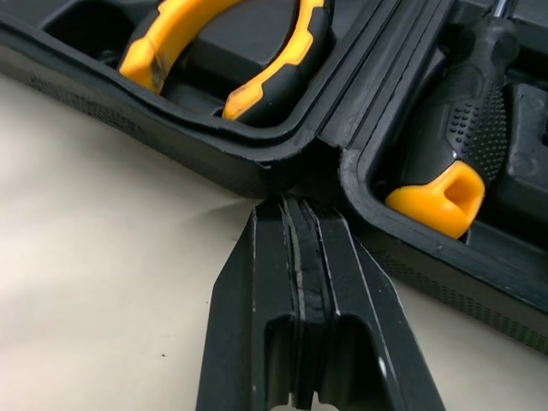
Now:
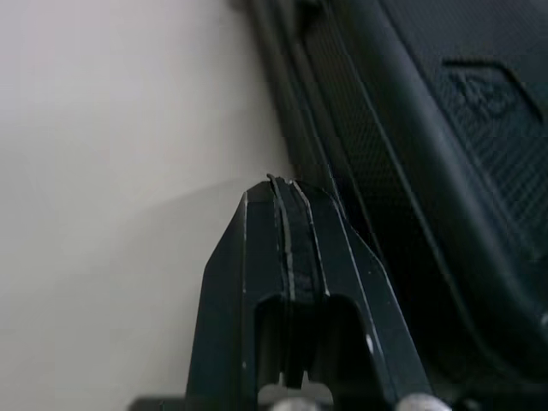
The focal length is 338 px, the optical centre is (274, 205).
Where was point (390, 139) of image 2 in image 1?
moved
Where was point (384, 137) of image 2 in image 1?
moved
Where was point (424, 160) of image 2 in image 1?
moved
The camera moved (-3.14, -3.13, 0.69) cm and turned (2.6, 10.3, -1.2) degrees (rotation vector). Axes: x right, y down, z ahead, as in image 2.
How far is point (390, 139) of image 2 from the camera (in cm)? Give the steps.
In image 1: it moved, so can't triangulate
Depth by eye ≈ 7.1 cm
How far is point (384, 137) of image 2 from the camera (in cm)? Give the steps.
In image 1: it moved, so can't triangulate
Depth by eye ≈ 7.2 cm
